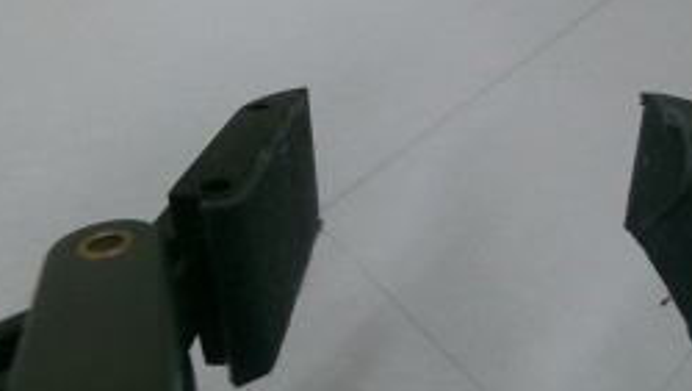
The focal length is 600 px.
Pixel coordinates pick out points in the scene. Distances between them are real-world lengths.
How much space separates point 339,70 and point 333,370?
9.3 cm

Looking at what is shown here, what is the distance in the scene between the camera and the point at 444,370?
0.460ft

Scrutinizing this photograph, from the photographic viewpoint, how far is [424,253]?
15.6cm

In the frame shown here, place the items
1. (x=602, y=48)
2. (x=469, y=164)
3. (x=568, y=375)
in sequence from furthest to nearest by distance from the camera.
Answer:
(x=602, y=48) → (x=469, y=164) → (x=568, y=375)

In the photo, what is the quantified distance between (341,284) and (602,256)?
2.73 inches

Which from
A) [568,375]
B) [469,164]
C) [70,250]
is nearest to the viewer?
[70,250]

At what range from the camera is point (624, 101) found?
0.180 meters

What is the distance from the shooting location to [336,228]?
16.1 cm

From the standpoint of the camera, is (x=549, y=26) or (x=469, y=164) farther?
(x=549, y=26)

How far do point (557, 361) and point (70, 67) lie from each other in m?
0.162

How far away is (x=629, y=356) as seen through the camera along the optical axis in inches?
5.49

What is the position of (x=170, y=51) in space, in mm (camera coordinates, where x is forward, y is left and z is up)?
(195, 53, 44)

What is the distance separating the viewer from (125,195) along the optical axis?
16.8cm

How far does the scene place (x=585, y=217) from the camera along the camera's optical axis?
0.523 ft

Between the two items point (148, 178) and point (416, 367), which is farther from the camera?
point (148, 178)

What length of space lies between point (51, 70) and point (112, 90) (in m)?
0.020

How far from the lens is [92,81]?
189 millimetres

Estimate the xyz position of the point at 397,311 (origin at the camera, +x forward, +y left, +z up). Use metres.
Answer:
(0.148, -0.013, -0.029)

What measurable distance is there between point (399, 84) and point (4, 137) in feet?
0.365

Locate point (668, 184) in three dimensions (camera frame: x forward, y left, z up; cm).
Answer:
(9.3, -5.3, 0.2)

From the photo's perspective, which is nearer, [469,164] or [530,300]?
[530,300]

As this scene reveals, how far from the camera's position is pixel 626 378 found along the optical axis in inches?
5.39

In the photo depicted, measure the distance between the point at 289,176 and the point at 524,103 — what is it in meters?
0.105
